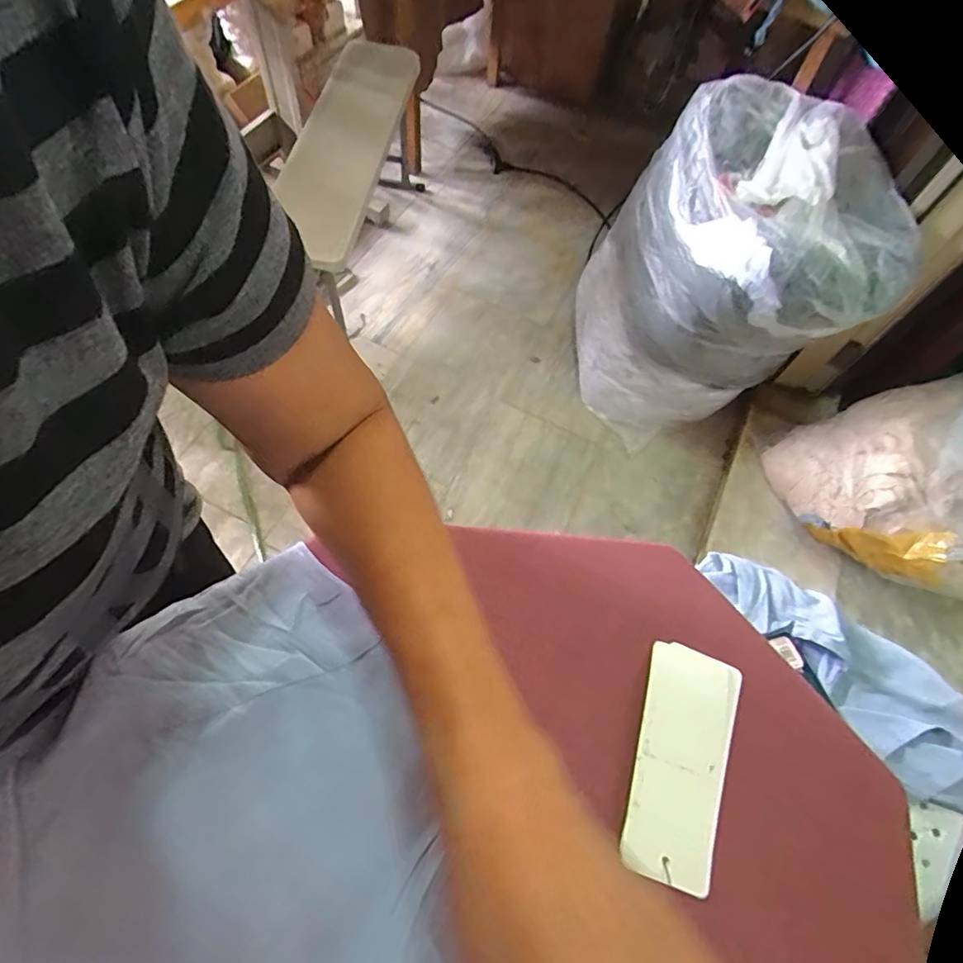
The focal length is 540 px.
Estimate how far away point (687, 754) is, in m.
0.30
